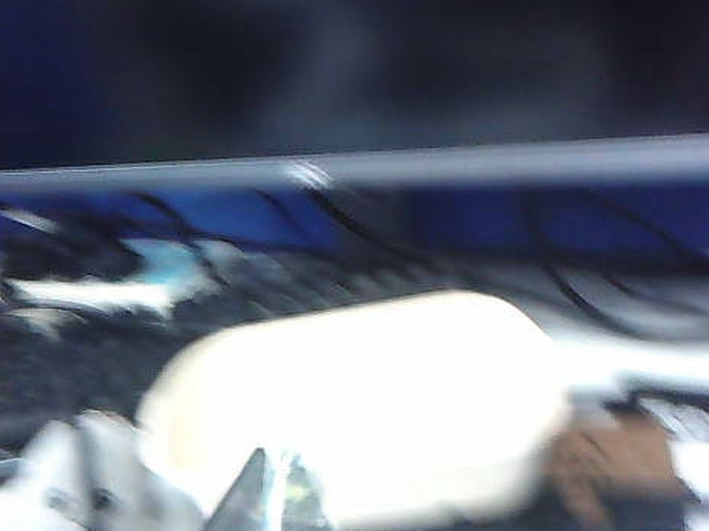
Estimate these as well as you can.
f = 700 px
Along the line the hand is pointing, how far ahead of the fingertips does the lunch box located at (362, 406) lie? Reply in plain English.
The approach-axis offset between the TCP and the lunch box located at (362, 406) is 20.0cm.
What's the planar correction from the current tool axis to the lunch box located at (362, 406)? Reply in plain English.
Aligning the claw with the lunch box located at (362, 406) in gripper coordinates takes 1.7cm to the right and 22.3cm down.
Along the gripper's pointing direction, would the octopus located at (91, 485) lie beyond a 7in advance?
No
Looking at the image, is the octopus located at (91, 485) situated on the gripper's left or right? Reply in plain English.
With the gripper as reference, the octopus located at (91, 485) sits to the left.
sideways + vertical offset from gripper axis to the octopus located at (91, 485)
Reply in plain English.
Aligning the claw with the octopus located at (91, 485) in the gripper's own frame takes 10.6cm to the left and 20.4cm down.
